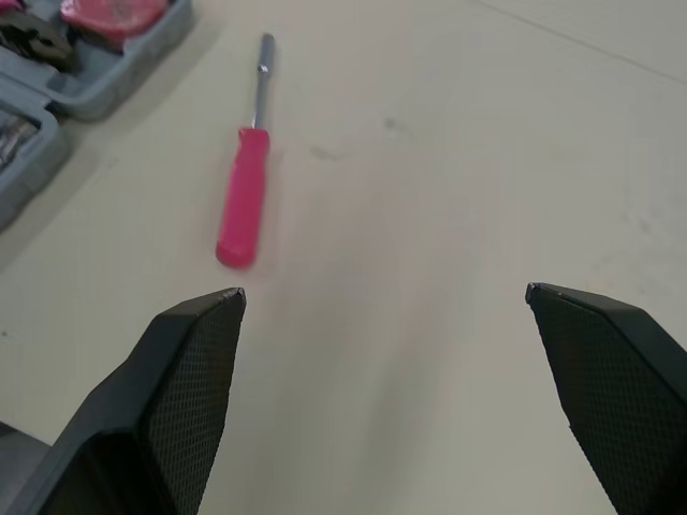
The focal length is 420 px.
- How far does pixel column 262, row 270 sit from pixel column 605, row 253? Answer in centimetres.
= 21.6
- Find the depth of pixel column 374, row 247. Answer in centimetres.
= 24.4
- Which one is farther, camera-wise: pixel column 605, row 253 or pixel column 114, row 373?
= pixel column 605, row 253
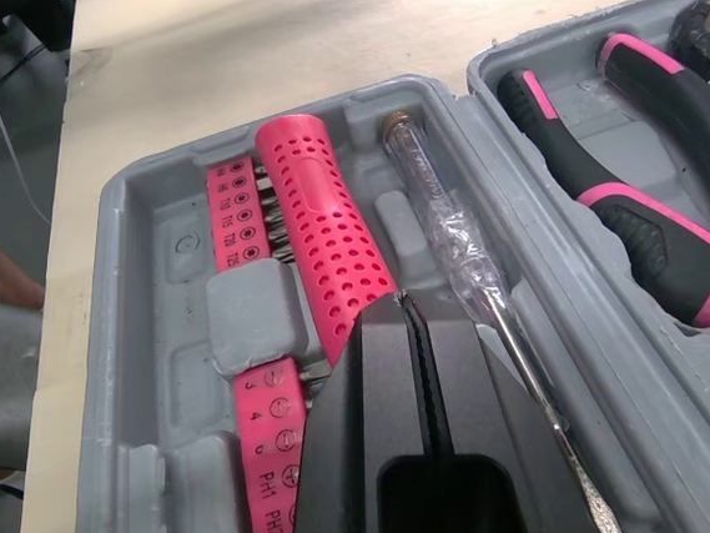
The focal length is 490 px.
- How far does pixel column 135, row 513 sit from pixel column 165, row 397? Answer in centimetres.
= 3.2
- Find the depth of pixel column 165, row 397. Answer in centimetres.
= 13.0
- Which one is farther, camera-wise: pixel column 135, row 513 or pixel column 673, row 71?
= pixel column 673, row 71
